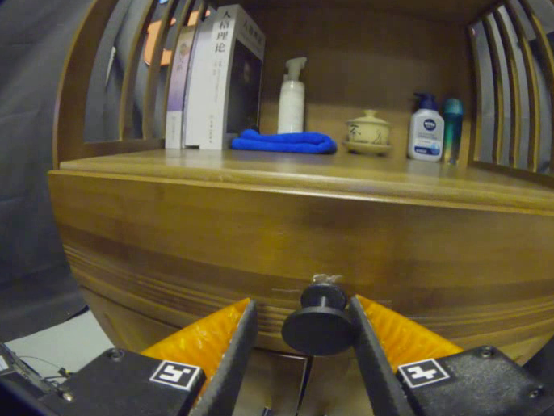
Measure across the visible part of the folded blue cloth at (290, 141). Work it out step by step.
Real span ≈ 14.2 cm
Edges: (234, 139), (336, 144)
Apparent span = √((336 − 234)² + (144 − 139)²) = 102 px
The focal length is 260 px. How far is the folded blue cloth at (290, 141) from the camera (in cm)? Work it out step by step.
Distance from the camera = focal length × real span / apparent span = 260 × 14.2 / 102 = 36.2 cm
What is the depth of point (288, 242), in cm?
14.8
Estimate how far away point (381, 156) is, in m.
0.42
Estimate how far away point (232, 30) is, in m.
0.28
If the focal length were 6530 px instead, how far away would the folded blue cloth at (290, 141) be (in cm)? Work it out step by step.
Distance from the camera = focal length × real span / apparent span = 6530 × 14.2 / 102 = 909.1 cm
